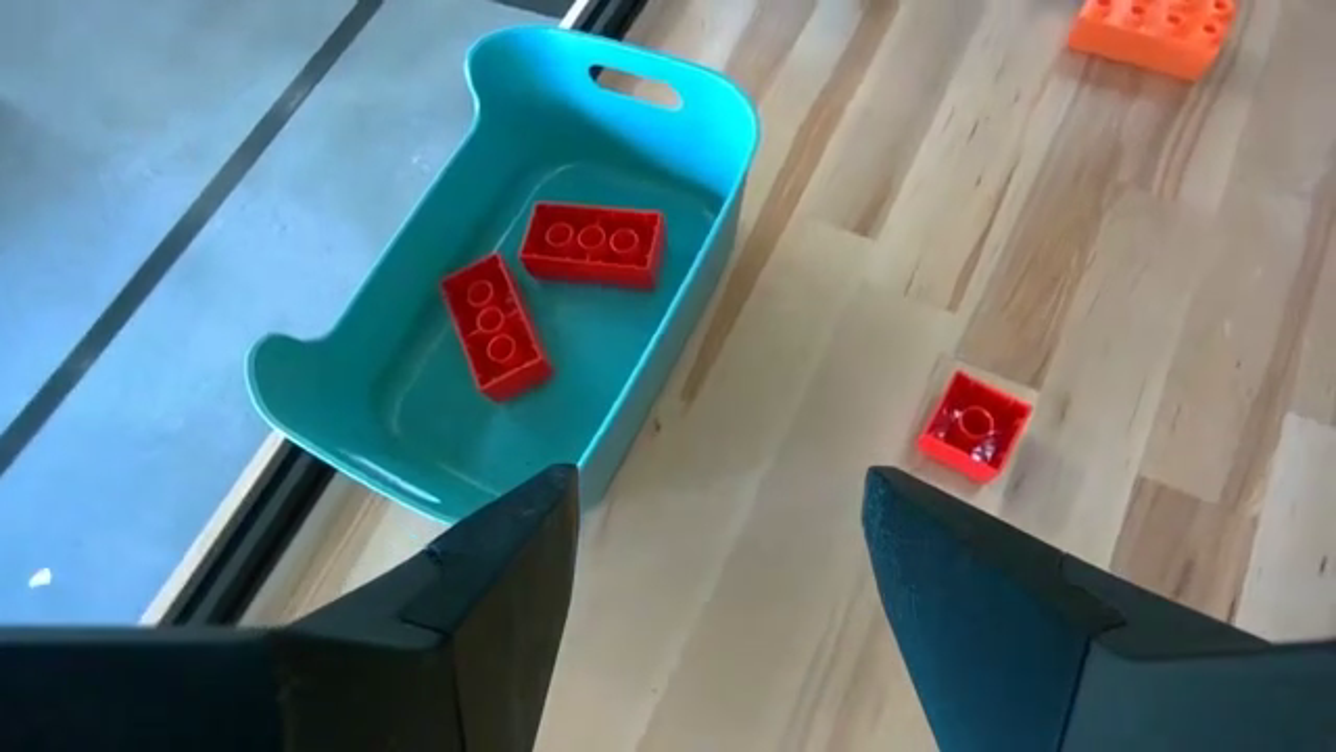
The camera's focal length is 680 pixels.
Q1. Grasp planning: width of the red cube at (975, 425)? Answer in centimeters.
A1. It's about 3.1 centimeters across.

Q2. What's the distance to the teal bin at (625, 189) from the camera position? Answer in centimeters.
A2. Approximately 34.7 centimeters.

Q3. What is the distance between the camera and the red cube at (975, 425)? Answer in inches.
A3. The camera is 10.5 inches from the red cube at (975, 425).

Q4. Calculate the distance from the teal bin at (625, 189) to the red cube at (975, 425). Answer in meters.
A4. 0.202 meters

